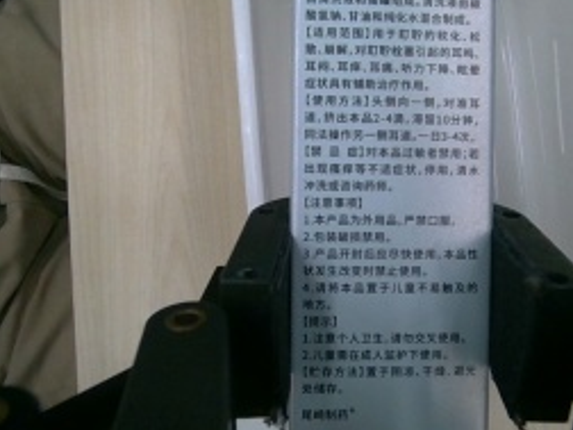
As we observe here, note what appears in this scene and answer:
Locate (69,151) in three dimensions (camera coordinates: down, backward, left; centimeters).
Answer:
(-4.2, -33.7, 14.2)

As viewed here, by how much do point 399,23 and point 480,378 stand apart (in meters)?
0.065

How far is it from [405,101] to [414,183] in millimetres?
15

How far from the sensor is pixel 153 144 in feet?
1.095

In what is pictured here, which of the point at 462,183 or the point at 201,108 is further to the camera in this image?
the point at 201,108

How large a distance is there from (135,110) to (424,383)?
295 millimetres

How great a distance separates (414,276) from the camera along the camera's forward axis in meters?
0.086

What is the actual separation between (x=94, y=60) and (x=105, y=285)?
0.149m

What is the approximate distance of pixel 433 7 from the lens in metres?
0.086

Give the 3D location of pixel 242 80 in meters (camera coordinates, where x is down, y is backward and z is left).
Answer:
(-0.054, -0.198, 0.017)

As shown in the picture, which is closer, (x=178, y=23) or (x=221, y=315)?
(x=221, y=315)

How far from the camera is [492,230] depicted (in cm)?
8.6

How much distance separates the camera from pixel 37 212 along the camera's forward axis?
428 mm

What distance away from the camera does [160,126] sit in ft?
1.095

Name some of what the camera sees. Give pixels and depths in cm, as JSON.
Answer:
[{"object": "box", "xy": [394, 155], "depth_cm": 8.6}]

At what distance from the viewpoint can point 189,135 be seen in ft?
1.091

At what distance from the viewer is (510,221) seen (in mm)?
88
